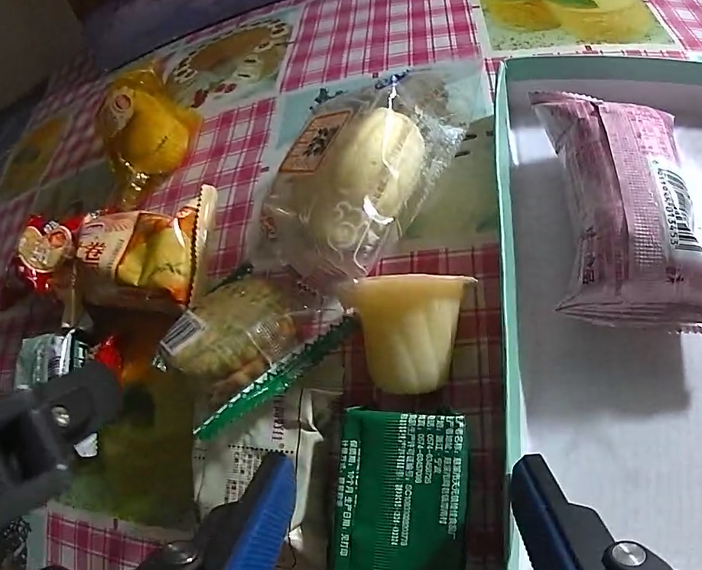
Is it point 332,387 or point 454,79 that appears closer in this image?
point 332,387

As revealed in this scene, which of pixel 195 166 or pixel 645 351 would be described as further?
pixel 195 166

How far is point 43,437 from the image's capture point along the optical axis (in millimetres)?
65

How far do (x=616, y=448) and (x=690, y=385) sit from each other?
0.037 metres

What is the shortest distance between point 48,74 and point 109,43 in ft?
0.765

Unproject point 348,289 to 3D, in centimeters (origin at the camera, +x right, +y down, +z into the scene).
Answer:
(-0.1, 0.2, 16.1)

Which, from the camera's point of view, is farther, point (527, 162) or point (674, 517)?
point (527, 162)

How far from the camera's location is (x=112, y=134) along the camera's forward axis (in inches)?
10.03

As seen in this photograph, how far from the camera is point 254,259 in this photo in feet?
0.725

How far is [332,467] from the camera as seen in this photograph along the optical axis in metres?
0.153

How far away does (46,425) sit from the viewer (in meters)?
0.066

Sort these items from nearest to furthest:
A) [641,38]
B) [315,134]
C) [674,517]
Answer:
[674,517]
[315,134]
[641,38]

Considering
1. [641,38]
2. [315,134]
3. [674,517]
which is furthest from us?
[641,38]

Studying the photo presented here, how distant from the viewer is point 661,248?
0.404 ft

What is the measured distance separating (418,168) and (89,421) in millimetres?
134

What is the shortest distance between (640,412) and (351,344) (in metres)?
0.112

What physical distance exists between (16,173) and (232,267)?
0.366 metres

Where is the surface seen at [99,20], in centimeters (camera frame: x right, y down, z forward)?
(-25.3, -26.7, 36.3)

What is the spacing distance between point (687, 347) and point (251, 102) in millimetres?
274

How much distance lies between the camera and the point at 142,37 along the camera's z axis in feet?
1.247

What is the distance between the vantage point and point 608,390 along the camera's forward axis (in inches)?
5.59

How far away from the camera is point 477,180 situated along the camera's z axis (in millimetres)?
202

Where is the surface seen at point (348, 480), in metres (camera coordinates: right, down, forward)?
(-0.002, 0.060, 0.137)
